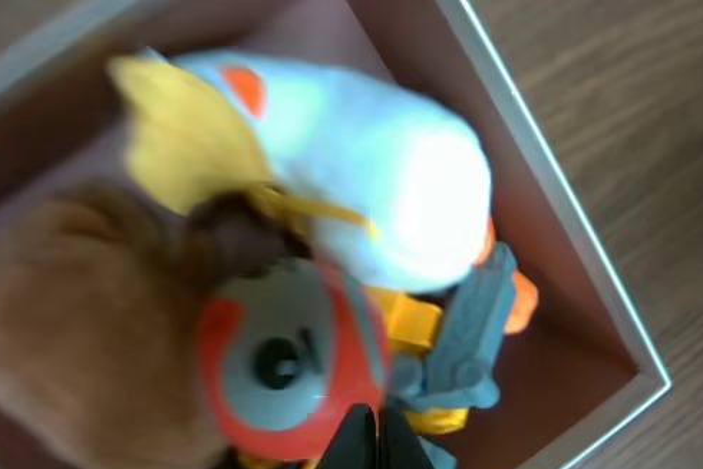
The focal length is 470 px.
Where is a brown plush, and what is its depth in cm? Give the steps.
Location: (83, 289)
Edge pixels: (61, 456), (138, 203)
Span in the image = √((138 - 61)² + (456 - 203)²) = 264 px
True span ≈ 8.6 cm
Distance = focal length × true span / span in the image = 470 × 8.6 / 264 = 15.3 cm
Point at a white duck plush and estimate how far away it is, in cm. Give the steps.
Location: (352, 158)
Edge pixels: (116, 84), (487, 225)
Span in the image = √((487 - 116)² + (225 - 84)²) = 397 px
True span ≈ 12.7 cm
Distance = focal length × true span / span in the image = 470 × 12.7 / 397 = 15.0 cm
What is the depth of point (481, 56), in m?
0.131
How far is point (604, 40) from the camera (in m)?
0.228
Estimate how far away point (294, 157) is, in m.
0.153
